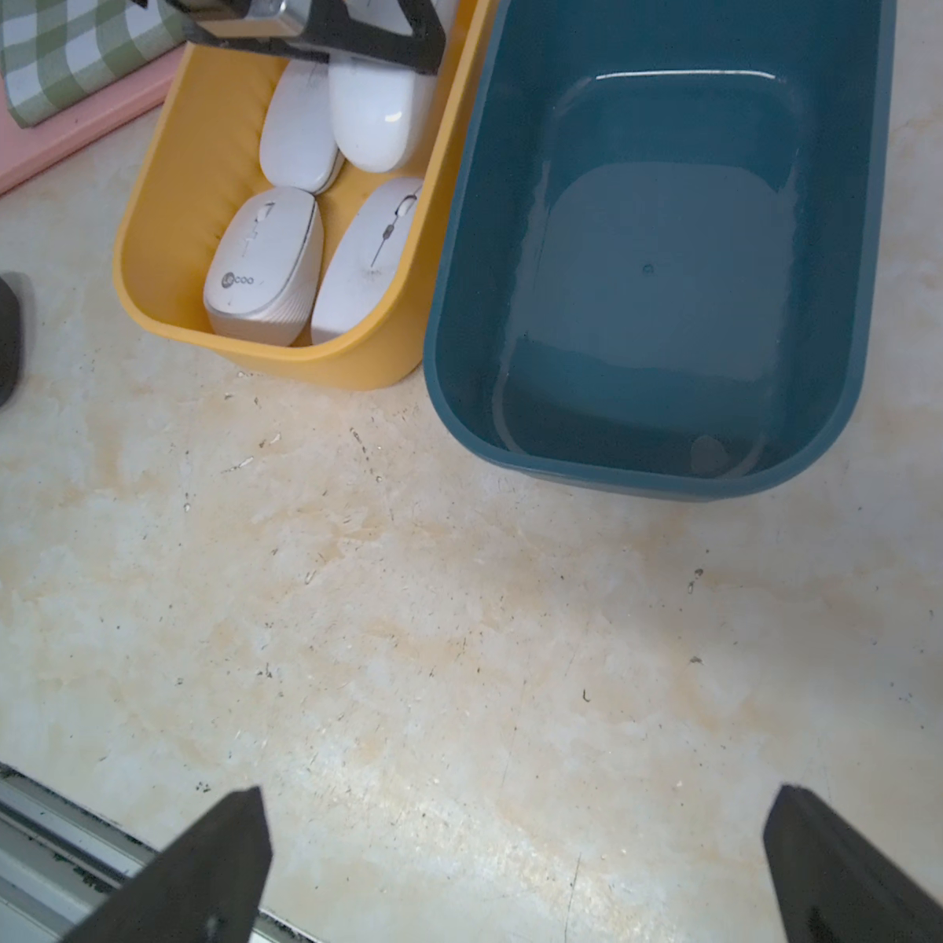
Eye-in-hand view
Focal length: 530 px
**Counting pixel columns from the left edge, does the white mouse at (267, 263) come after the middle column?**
no

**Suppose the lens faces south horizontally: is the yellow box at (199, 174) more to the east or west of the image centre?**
east

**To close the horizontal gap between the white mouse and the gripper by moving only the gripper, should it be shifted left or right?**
left

